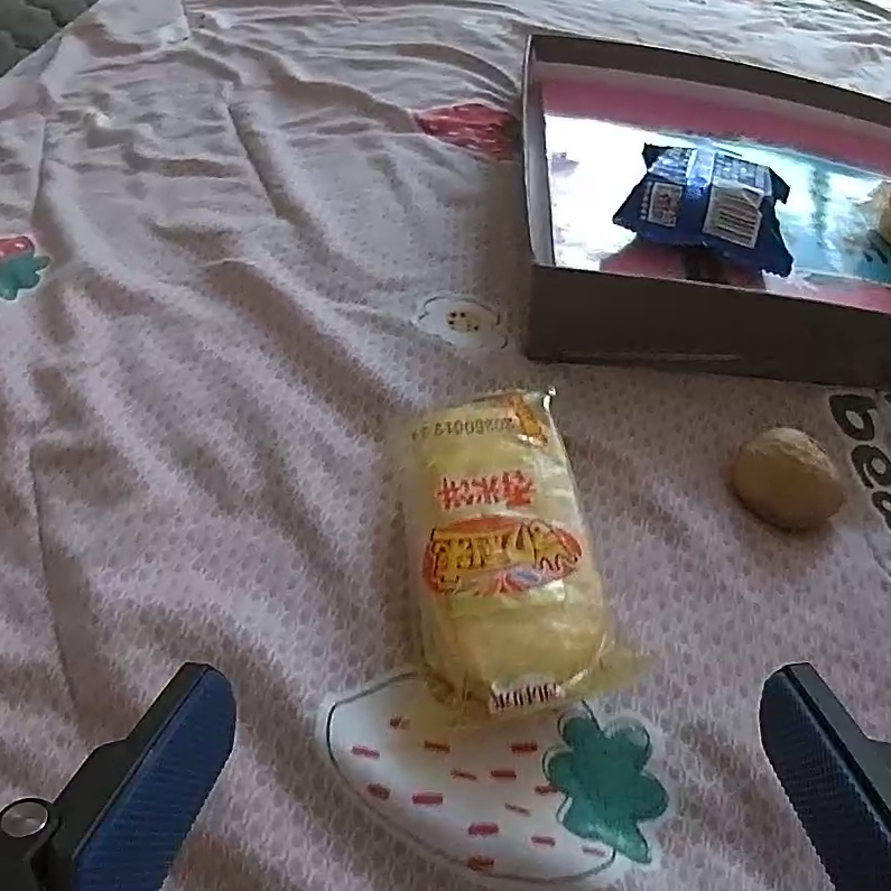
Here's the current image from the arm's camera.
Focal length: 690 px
which way does the blue snack pack near <704, 197> need to move to get to the yellow snack pack near <517, 628>? left or right?
=> Left
To land on the blue snack pack near <704, 197>, should the yellow snack pack near <517, 628> move up or down on screen?
=> Up
Which is it for the yellow snack pack near <517, 628> to reach the blue snack pack near <704, 197>: farther from the camera, or closer to it?
=> Farther
